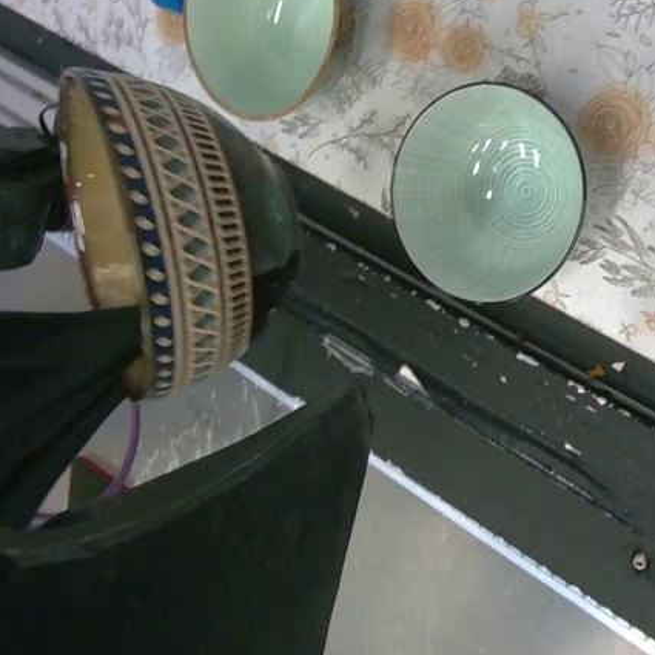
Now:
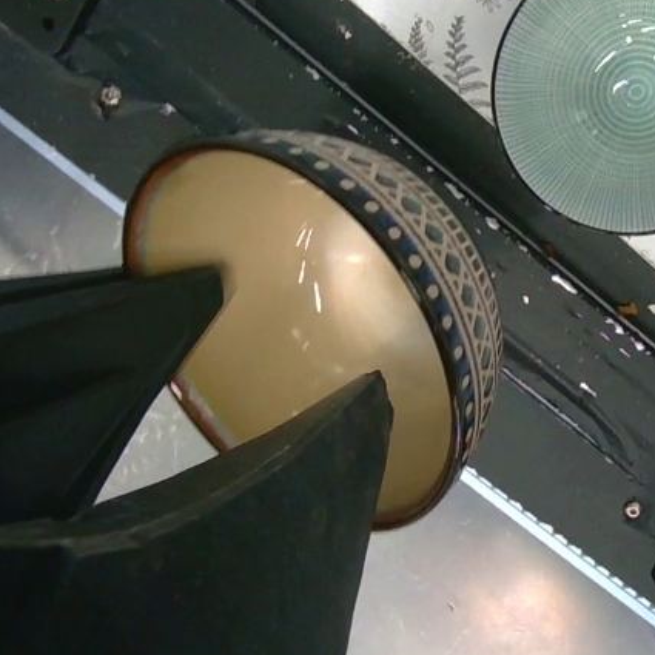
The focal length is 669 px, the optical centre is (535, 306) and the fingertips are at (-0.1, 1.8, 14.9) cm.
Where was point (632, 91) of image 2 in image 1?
[523, 192]
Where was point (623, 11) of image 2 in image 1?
[478, 137]
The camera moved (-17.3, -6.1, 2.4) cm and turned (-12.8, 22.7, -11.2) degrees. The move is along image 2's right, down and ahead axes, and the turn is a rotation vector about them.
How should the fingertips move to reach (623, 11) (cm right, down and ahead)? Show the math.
Match in image 1: (478, 137)
Lens distortion: small
Without the rotation = (478, 137) rotated by (12.8, -22.7, 11.2) degrees = (227, -107)
Parallax in x = 227 − 623 = -396 px
Pixels from centre = 227 − 535 = -308 px
Depth = (focal length × move right − pixels from centre × move ahead) / parallax = (669 × (-17.3) − (-308) × 2.4) / (-396) = (-11573.7 − (-739.2)) / (-396) = -10834.5 / (-396) = 27.4 cm
Right of the camera = (x − centre x) × depth / focal length = (623 − 535) × 27.4 / 669 = 3.6 cm
Down from the camera = (y − centre y) × depth / focal length = (11 − 306) × 27.4 / 669 = -12.1 cm
From the fingertips = (right, down, depth) − fingertips = (3.6, -12.1, 27.4) − (-0.1, 1.8, 14.9) = (3.7, -13.9, 12.5) cm
If I closed now, would that point be between the fingertips? no
